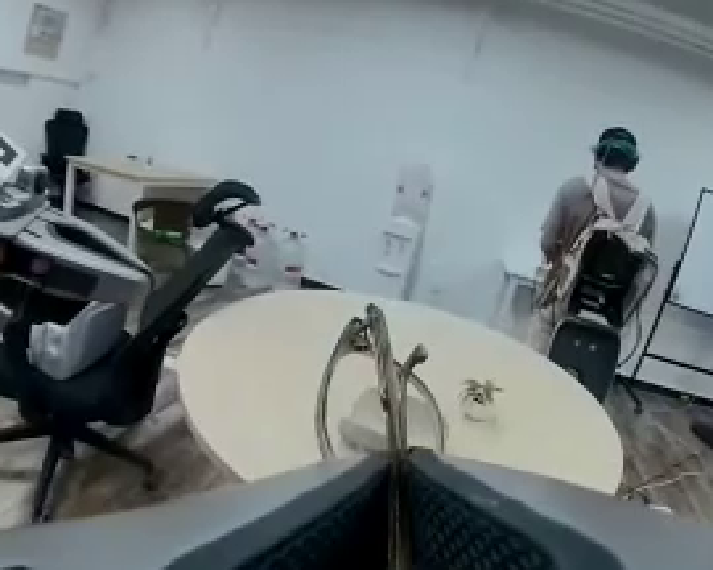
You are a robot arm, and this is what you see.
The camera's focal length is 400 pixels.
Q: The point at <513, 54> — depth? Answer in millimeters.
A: 2681 mm
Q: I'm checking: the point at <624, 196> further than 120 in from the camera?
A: no
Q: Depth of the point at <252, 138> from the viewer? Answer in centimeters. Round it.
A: 351 cm
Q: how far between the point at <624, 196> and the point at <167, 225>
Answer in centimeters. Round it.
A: 287 cm
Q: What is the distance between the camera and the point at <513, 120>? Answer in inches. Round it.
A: 110 in
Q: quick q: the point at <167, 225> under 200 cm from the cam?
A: no
